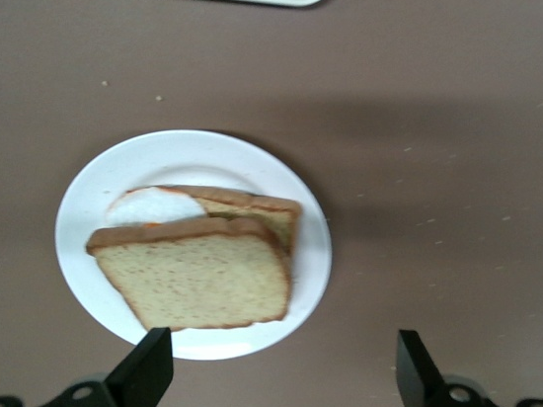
The fried egg at <149, 205> lies at roughly 31 centimeters from the camera.
For the fried egg at <149, 205>, the width is 3 centimeters.
From one end to the other, the fried egg at <149, 205> is roughly 7 centimeters.
